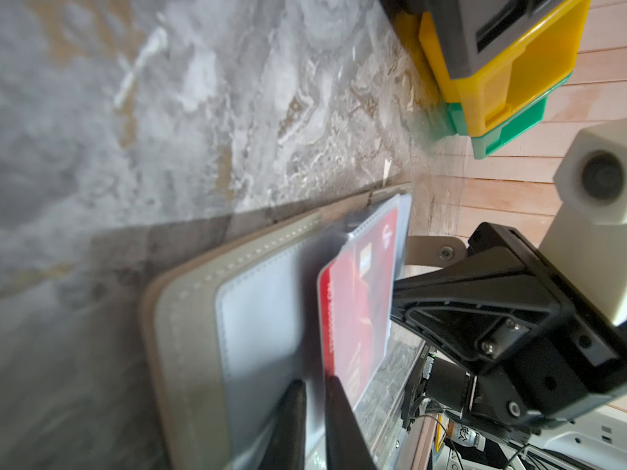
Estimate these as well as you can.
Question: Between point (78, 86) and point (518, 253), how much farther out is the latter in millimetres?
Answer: 117 mm

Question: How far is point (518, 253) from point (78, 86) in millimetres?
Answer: 196 mm

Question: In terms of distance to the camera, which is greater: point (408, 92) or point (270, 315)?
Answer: point (408, 92)

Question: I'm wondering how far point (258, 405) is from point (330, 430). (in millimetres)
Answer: 21 mm

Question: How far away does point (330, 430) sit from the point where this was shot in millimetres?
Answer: 69 mm

